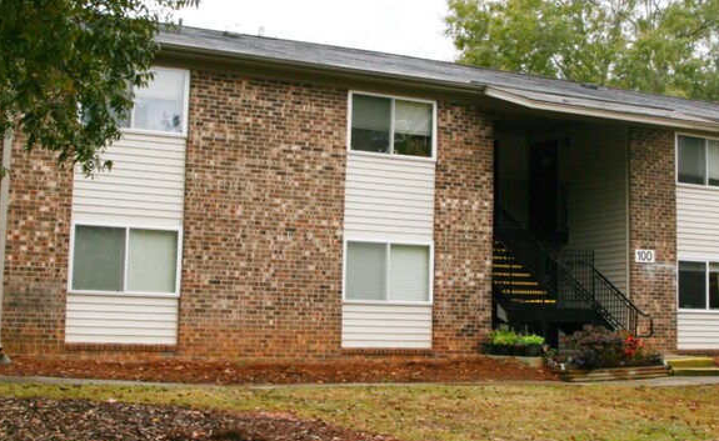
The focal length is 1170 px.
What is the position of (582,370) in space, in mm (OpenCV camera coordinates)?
(3975, 2674, 20882)

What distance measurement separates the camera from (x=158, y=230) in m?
20.0

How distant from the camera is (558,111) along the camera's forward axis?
21.9m

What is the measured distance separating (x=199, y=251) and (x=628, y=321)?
9460mm

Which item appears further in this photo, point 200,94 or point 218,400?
point 200,94

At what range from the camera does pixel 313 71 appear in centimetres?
2072

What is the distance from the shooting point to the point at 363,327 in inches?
841

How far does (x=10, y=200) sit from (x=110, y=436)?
8754mm

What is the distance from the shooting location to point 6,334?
18.7 m

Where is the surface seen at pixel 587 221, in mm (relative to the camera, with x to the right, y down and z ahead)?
(5082, 29, 25952)

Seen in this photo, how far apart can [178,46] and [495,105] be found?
654cm

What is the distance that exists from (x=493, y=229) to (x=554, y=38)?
22737 mm

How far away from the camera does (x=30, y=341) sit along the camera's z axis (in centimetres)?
1894

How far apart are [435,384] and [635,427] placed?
13.7ft

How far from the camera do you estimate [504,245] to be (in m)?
24.9

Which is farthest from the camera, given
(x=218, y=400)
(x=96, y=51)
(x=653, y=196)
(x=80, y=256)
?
(x=653, y=196)

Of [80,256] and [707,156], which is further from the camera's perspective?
[707,156]

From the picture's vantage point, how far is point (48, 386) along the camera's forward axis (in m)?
14.6

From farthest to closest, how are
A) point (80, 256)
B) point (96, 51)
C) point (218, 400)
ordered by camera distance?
point (80, 256) > point (218, 400) > point (96, 51)

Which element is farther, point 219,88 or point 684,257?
point 684,257

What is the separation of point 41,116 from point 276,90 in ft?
30.8

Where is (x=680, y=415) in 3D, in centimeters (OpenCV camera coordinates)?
(448, 271, 1625)

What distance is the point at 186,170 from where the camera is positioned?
20.0 metres
